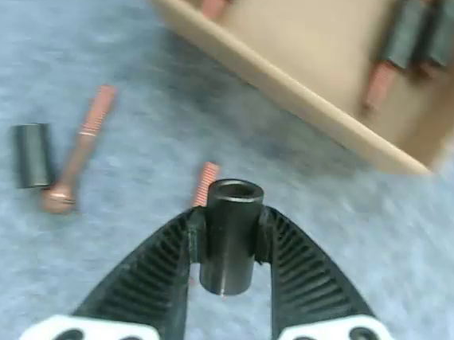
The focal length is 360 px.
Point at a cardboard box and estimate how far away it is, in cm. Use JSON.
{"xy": [299, 33], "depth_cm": 20.4}
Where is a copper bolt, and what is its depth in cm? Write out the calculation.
Position in the image: (58, 198)
Edges: (53, 212), (98, 91)
Span in the image = √((98 − 53)² + (212 − 91)²) = 129 px
Real span ≈ 7.1 cm
Distance from the camera = focal length × real span ÷ span in the image = 360 × 7.1 ÷ 129 = 19.8 cm
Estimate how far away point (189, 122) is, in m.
0.206
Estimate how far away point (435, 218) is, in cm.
20.1
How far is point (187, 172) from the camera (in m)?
0.205
